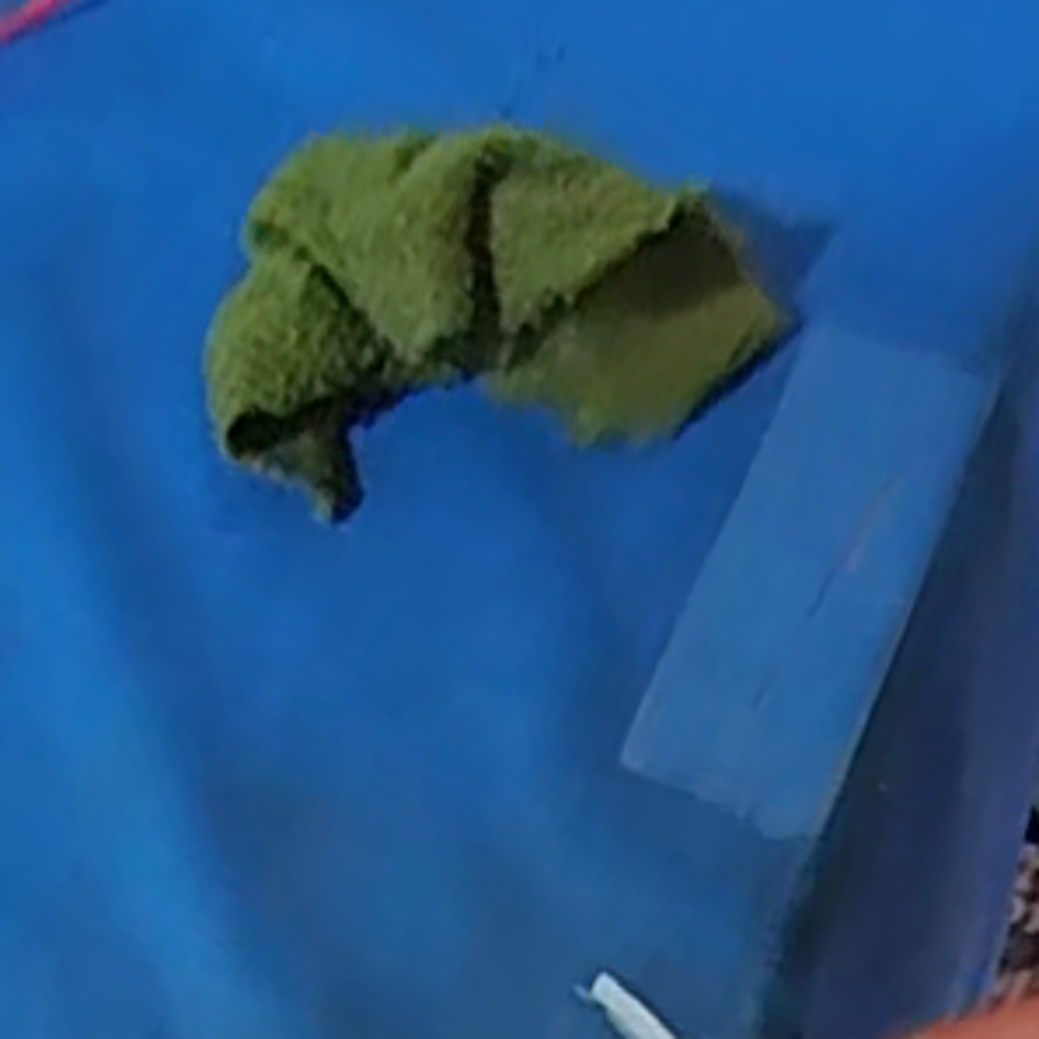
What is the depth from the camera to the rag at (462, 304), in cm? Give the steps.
Opposite edges: (205, 401), (753, 259)
Physical span parallel to the image plane ≈ 11.4 cm
Span in the image = √((753 - 205)² + (401 - 259)²) = 566 px
Focal length ≈ 2010 px
Depth = focal length · physical span / span in the image = 2010 · 11.4 / 566 = 40.5 cm
